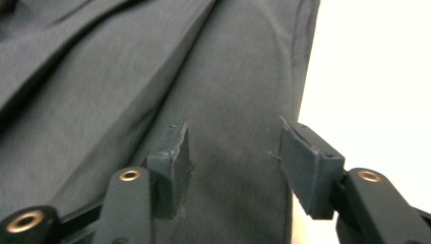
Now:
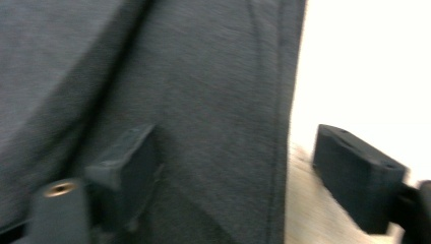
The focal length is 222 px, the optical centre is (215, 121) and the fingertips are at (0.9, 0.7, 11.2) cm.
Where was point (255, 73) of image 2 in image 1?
[275, 83]
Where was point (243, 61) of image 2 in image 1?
[266, 73]
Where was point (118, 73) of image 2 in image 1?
[176, 82]
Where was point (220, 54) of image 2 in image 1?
[248, 67]
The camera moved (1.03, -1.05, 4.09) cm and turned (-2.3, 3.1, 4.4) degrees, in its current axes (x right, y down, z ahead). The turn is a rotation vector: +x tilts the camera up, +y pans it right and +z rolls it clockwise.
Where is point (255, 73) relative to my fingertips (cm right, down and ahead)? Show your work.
In image 1: (275, 83)
Lens distortion: small
Without the rotation = (275, 83) rotated by (2.3, -3.1, -4.4) degrees = (259, 70)
Shift in x = 259 - 255 = 4 px, too small to triangulate
Depth by eye ≈ 12.3 cm
Right of the camera = (x - centre x) · depth / focal length = (255 - 215) · 12.3 / 222 = 2.2 cm
Down from the camera = (y - centre y) · depth / focal length = (73 - 121) · 12.3 / 222 = -2.7 cm
From the fingertips = (right, down, depth) - fingertips = (2.2, -2.7, 12.3) - (0.9, 0.7, 11.2) = (1.3, -3.4, 1.1) cm
Is that point where the fingertips would close? no
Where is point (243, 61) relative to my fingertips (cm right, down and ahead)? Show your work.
In image 1: (266, 73)
Lens distortion: small
Without the rotation = (266, 73) rotated by (2.3, -3.1, -4.4) degrees = (250, 61)
Shift in x = 250 - 243 = 7 px, too small to triangulate
Depth by eye ≈ 12.5 cm
Right of the camera = (x - centre x) · depth / focal length = (243 - 215) · 12.5 / 222 = 1.6 cm
Down from the camera = (y - centre y) · depth / focal length = (61 - 121) · 12.5 / 222 = -3.4 cm
From the fingertips = (right, down, depth) - fingertips = (1.6, -3.4, 12.5) - (0.9, 0.7, 11.2) = (0.7, -4.1, 1.3) cm
Is that point where the fingertips would close? no
